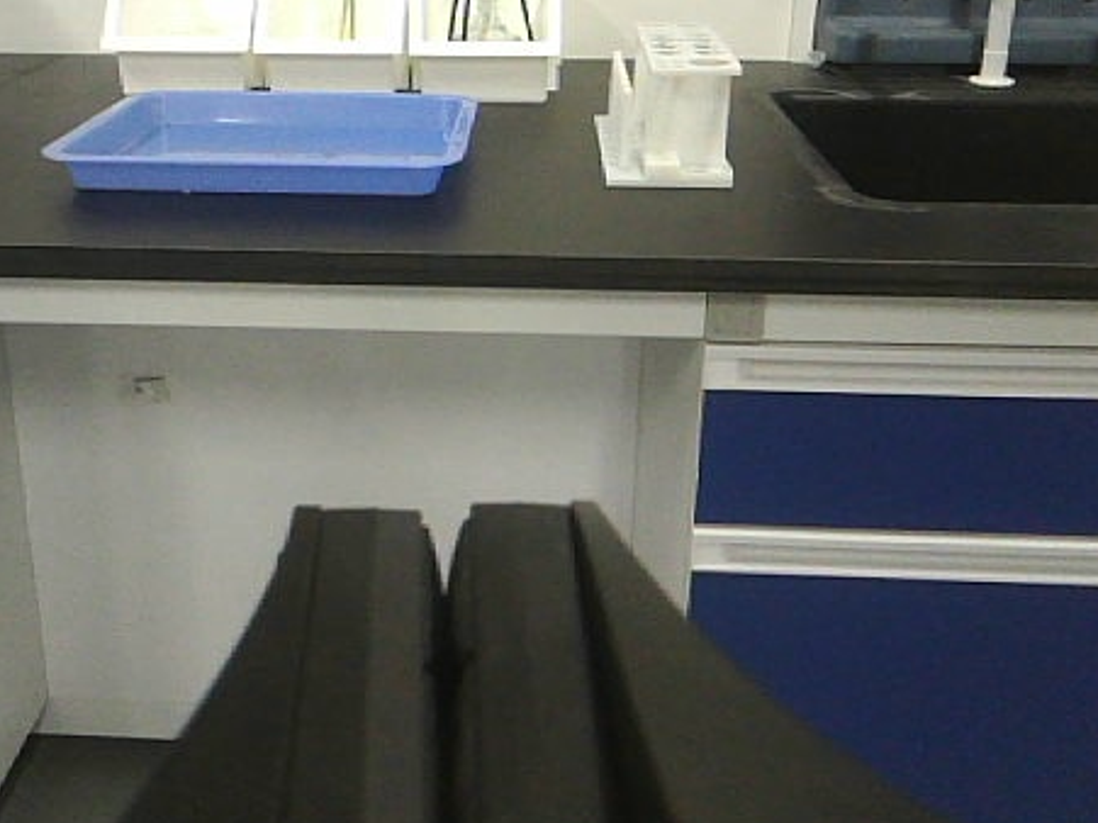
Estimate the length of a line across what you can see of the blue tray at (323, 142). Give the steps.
True span ~ 32.5 cm
Edge pixels: (62, 138), (466, 145)
Span in pixels = sqrt((466 - 62)**2 + (145 - 138)**2) = 404 px
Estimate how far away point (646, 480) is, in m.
1.124
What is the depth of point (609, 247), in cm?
80.2
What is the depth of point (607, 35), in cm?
145.1
